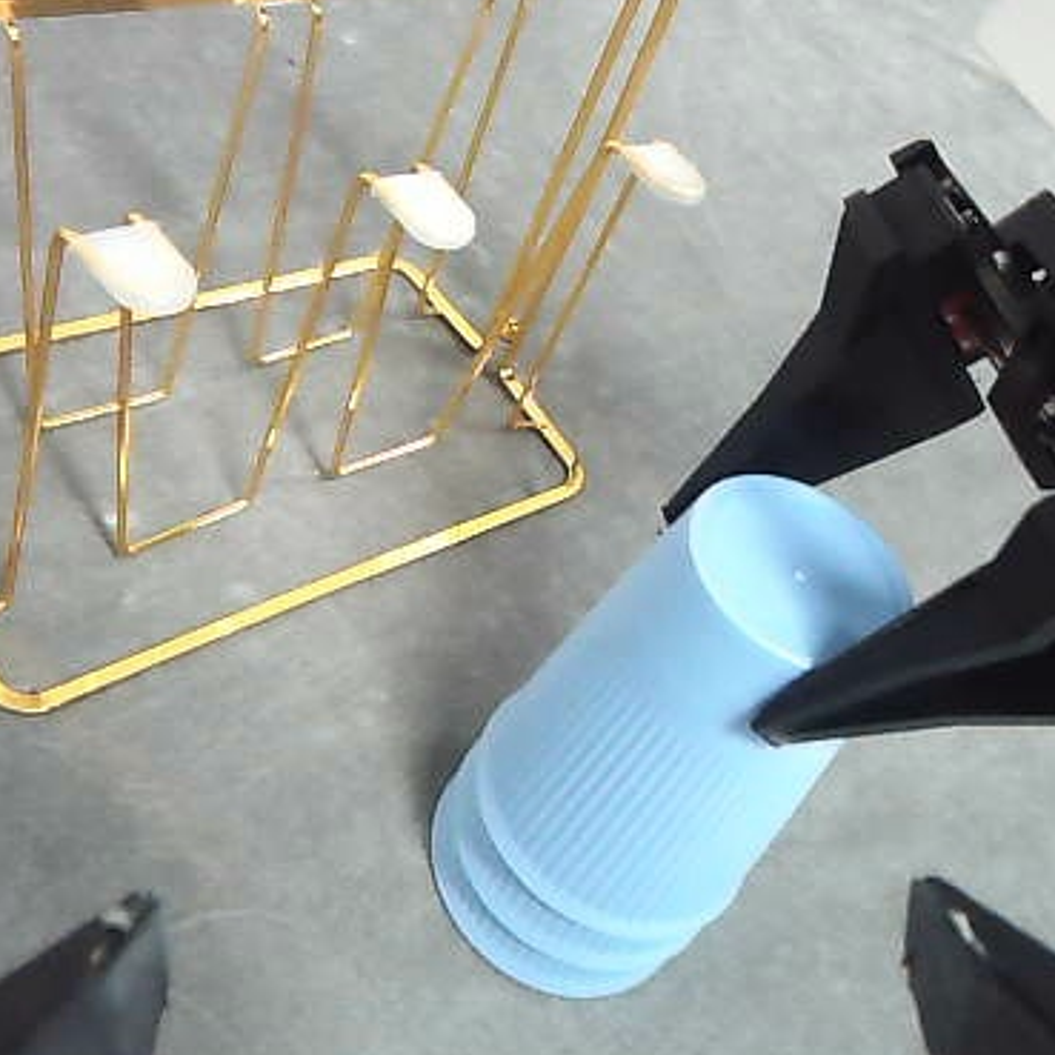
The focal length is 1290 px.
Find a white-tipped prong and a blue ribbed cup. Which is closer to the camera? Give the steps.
White-tipped prong: pixel (661, 167), depth ~ 35.9 cm
Blue ribbed cup: pixel (616, 799), depth ~ 30.7 cm
Comparison: 30.7 < 35.9
Closer to the camera: blue ribbed cup
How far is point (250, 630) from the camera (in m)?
0.403
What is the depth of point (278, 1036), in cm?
33.7
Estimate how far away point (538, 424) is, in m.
0.499
